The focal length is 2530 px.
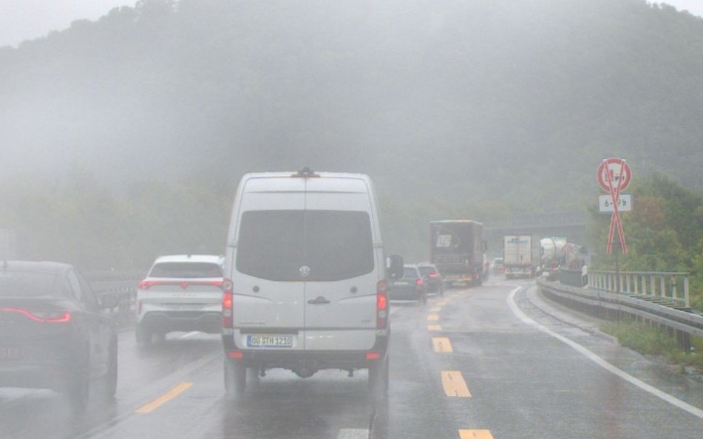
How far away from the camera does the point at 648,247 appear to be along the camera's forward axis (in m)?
54.0

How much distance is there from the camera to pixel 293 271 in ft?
96.0

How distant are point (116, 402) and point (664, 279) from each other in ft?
98.8

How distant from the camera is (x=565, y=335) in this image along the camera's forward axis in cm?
5421

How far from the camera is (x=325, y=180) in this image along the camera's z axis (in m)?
29.0

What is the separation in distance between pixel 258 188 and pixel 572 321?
25.9 meters

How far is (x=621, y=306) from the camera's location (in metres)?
53.9

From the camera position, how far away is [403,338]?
28.9 m

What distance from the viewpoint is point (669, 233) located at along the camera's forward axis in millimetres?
53755

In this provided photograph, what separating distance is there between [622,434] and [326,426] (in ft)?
84.9

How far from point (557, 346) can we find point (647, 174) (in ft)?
13.4

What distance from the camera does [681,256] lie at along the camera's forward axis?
53.8 metres

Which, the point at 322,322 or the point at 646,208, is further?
the point at 646,208

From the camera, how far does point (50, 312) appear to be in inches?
991

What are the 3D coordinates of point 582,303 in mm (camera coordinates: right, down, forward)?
(4942, 1773, 54048)

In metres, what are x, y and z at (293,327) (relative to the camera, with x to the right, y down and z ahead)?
(-0.67, 1.23, 28.84)

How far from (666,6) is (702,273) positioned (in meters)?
6.26

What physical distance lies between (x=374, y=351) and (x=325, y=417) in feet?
3.08

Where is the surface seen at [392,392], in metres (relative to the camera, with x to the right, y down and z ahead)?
(0.46, 1.95, 28.73)
